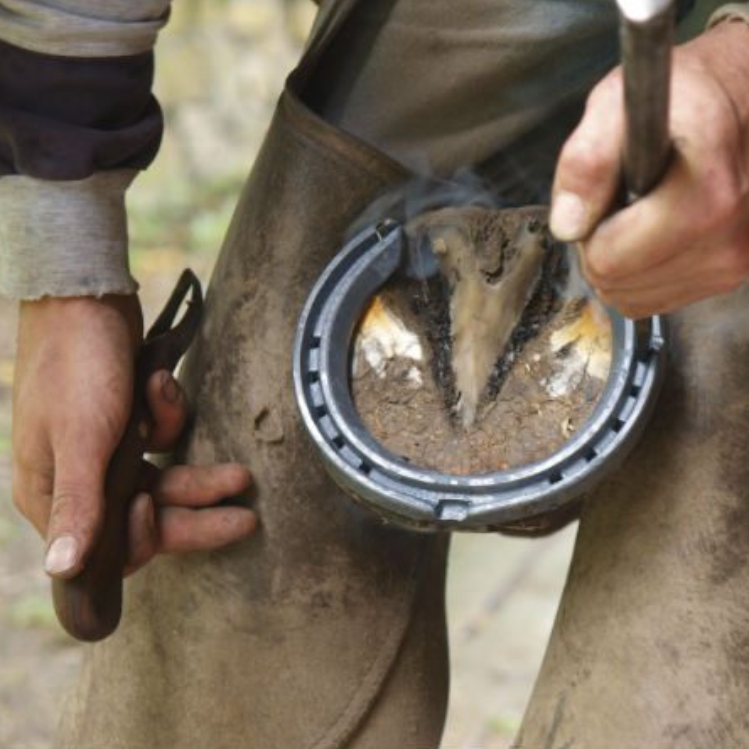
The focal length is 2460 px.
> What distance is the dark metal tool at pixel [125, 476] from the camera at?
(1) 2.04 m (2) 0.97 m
(2)
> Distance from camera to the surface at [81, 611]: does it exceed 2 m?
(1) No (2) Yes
(1)
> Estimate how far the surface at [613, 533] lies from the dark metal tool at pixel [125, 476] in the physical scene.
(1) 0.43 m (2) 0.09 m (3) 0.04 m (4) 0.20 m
(4)
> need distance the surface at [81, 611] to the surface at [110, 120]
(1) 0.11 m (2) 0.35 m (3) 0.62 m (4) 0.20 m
(4)
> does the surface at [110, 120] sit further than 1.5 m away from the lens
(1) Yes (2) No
(2)
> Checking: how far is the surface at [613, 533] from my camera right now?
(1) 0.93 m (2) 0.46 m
(1)
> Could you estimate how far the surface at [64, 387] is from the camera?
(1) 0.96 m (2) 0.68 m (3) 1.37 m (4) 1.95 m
(1)
